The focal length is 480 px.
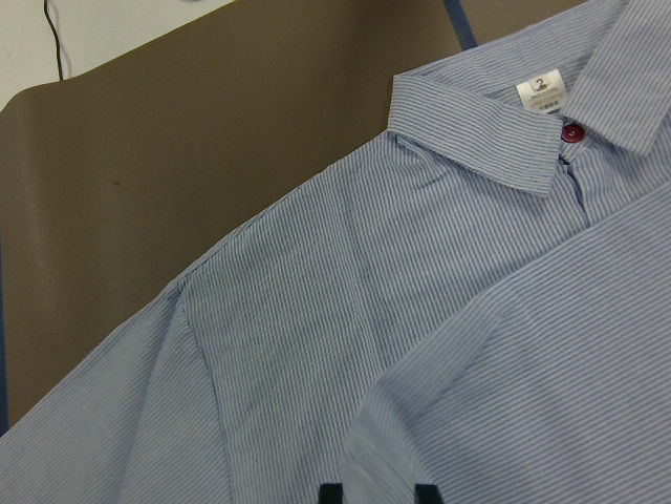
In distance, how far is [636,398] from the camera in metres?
0.243

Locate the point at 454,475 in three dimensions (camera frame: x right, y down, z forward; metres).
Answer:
(0.062, 0.119, 0.257)

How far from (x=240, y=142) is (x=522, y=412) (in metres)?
0.255

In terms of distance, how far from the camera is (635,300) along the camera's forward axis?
254mm

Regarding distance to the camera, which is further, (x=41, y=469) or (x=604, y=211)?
(x=41, y=469)

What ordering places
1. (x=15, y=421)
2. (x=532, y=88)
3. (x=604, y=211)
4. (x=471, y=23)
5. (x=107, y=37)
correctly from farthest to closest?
1. (x=107, y=37)
2. (x=15, y=421)
3. (x=471, y=23)
4. (x=532, y=88)
5. (x=604, y=211)

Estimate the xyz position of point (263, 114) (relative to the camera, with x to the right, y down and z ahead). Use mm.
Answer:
(-53, -99, 354)

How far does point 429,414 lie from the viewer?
0.268 m

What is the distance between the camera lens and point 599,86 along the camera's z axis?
11.05 inches

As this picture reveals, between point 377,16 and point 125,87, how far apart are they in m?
0.213

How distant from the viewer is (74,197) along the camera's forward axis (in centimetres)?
38.5

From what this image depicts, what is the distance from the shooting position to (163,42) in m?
0.400

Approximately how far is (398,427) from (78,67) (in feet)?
1.847

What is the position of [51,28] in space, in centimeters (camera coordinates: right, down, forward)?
(-35.8, -27.8, 60.6)

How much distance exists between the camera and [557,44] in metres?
0.304

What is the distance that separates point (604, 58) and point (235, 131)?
0.244 m

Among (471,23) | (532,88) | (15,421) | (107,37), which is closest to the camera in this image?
(532,88)

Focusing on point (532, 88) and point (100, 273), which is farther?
point (100, 273)

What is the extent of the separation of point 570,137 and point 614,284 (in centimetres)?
8.9

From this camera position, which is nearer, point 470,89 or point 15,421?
point 470,89

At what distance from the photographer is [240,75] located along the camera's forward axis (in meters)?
0.369

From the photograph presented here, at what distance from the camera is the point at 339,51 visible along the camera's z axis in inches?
13.76

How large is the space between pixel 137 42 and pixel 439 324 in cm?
49.0
